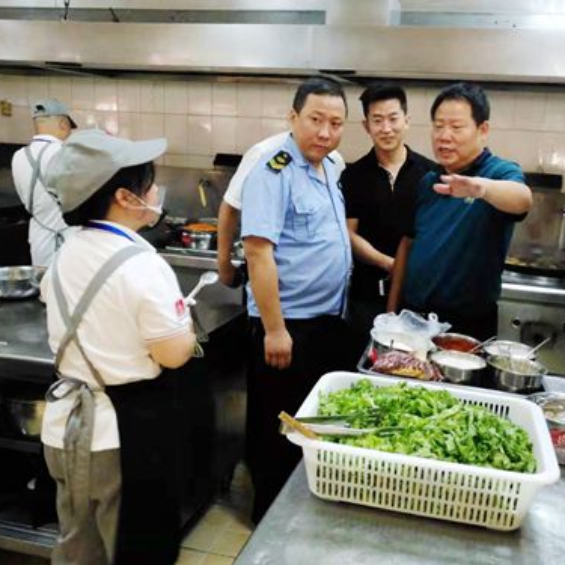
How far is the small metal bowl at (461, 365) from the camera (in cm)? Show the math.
Edge pixels: (429, 357), (486, 366)
True size: about 16.3 cm
Size in pixels = sqrt((486 - 429)^2 + (366 - 357)^2) = 58 px
Focal length: about 550 px
Depth = focal length * true size / size in pixels = 550 * 16.3 / 58 = 154.6 cm
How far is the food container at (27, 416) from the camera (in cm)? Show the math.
Edge pixels: (27, 399), (27, 437)
True size: about 13.5 cm
Size in pixels = 437 - 399 = 38 px
Depth = focal length * true size / size in pixels = 550 * 13.5 / 38 = 195.4 cm
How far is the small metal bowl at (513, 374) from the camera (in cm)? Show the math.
Edge pixels: (488, 366), (544, 374)
True size: about 15.8 cm
Size in pixels = sqrt((544 - 488)^2 + (374 - 366)^2) = 57 px
Depth = focal length * true size / size in pixels = 550 * 15.8 / 57 = 152.5 cm
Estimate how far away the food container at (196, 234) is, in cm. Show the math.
Edge pixels: (180, 235), (216, 235)
True size: about 22.9 cm
Size in pixels = 216 - 180 = 36 px
Depth = focal length * true size / size in pixels = 550 * 22.9 / 36 = 349.9 cm
